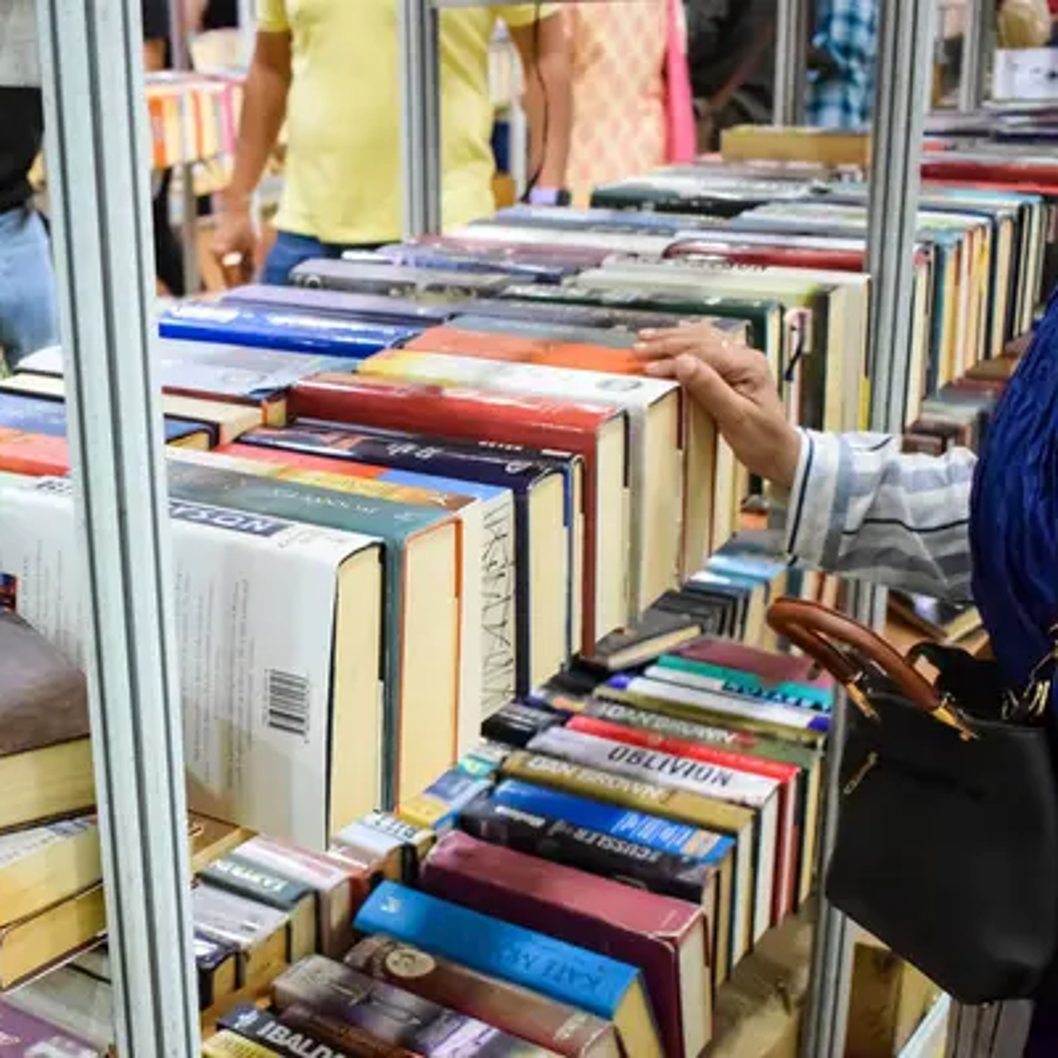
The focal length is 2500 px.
Whats the length of the green book at pixel <403, 601>
A rough figure will do.

0.2 m.

Let me know the depth of the blue book at pixel <30, 413>. A rough figure will do.

1.6 m.

